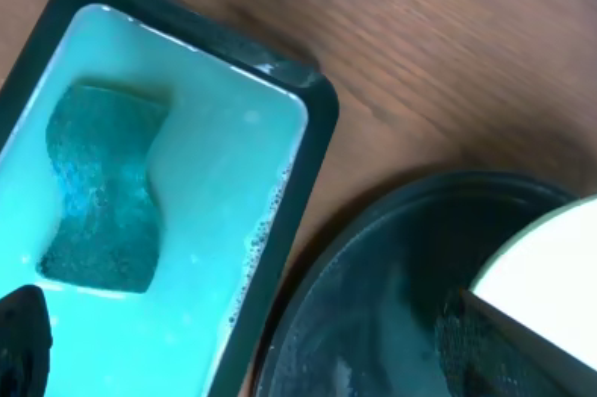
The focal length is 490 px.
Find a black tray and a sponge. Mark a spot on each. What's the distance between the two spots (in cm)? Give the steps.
Black tray: pixel (350, 356), depth ≈ 33.0 cm
Sponge: pixel (100, 255), depth ≈ 27.8 cm
Difference across the image ≈ 17.3 cm
Depth difference = 33.0 - 27.8 = 5.2 cm
Distance = √(difference across the image² + depth difference²) = √(17.3² + 5.2²) = 18.1 cm
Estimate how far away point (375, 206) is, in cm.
34.1
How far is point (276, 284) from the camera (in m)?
0.315
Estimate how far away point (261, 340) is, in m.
0.315
